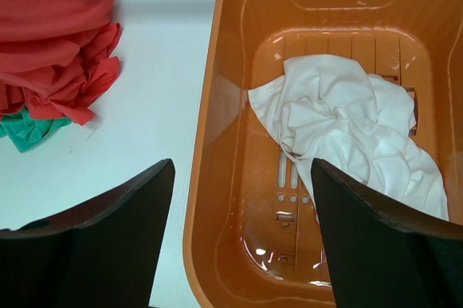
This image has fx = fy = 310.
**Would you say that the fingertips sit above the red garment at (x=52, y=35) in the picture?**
No

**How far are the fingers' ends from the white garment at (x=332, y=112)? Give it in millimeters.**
About 276 millimeters

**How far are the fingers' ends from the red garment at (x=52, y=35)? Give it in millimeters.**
About 412 millimeters

